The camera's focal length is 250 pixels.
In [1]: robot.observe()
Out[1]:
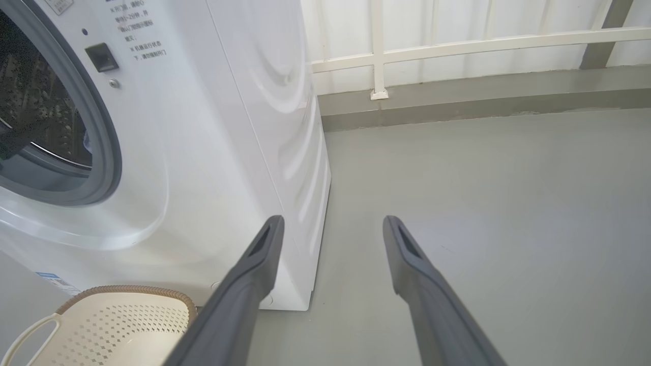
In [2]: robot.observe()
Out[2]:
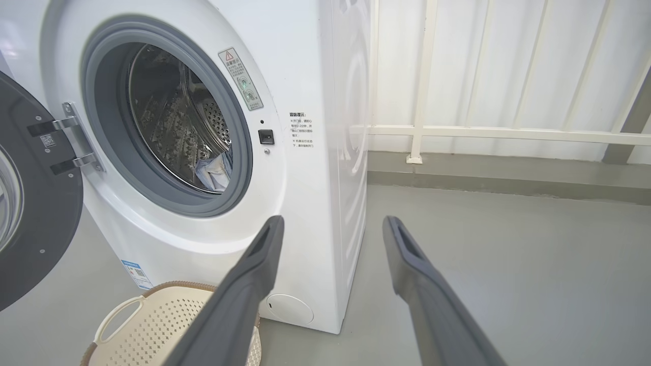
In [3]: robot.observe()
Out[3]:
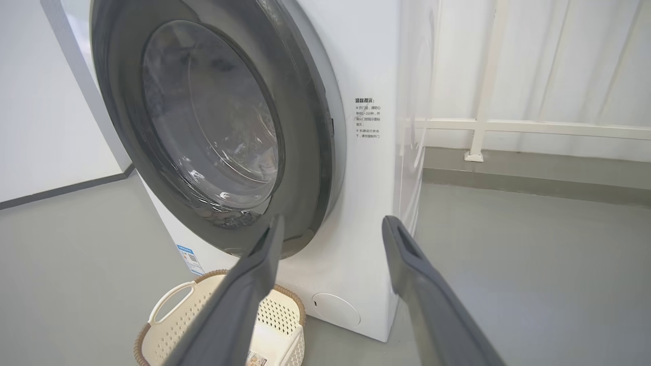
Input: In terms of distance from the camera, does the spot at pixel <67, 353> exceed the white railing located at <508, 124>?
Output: No.
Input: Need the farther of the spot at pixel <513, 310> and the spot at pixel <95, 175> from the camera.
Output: The spot at pixel <95, 175>.
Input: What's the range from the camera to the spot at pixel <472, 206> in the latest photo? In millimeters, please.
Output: 875 mm.
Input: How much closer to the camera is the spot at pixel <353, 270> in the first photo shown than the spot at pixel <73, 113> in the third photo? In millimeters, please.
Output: 725 mm.
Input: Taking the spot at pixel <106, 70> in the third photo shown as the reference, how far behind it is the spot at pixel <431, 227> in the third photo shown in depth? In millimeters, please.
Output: 402 mm.
